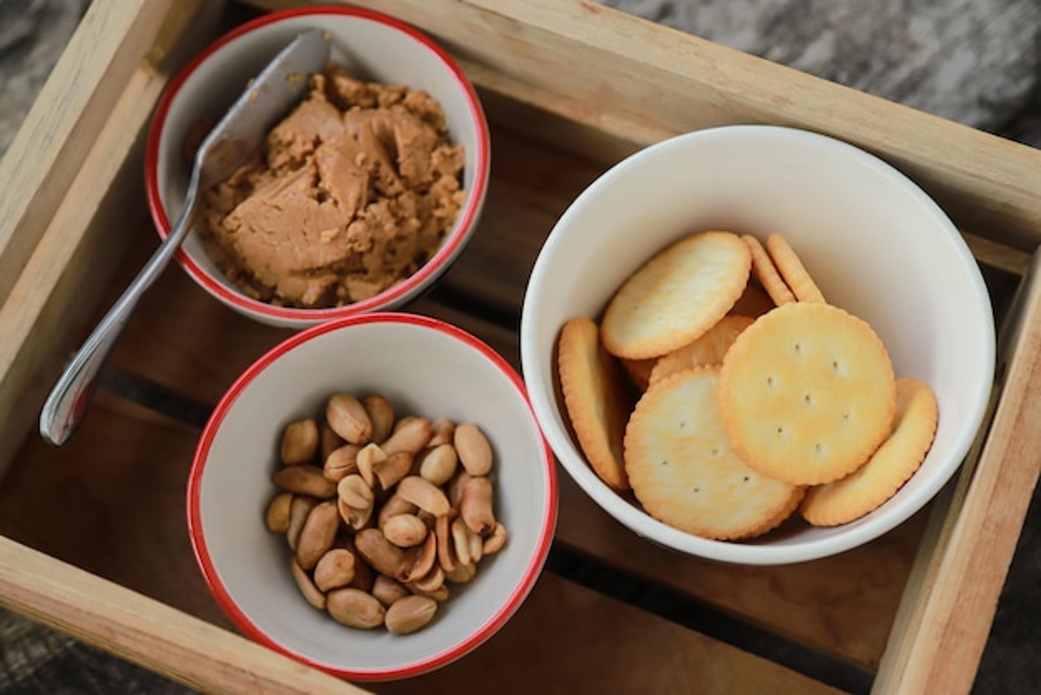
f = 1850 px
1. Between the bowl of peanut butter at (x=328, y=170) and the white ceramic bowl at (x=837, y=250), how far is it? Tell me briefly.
~6 inches
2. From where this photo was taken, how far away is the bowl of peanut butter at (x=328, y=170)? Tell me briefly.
About 22 inches from the camera.
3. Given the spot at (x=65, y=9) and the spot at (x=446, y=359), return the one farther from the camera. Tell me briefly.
The spot at (x=65, y=9) is deeper.
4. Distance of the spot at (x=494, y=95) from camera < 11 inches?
no
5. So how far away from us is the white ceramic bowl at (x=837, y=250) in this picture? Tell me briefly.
21 inches or so.
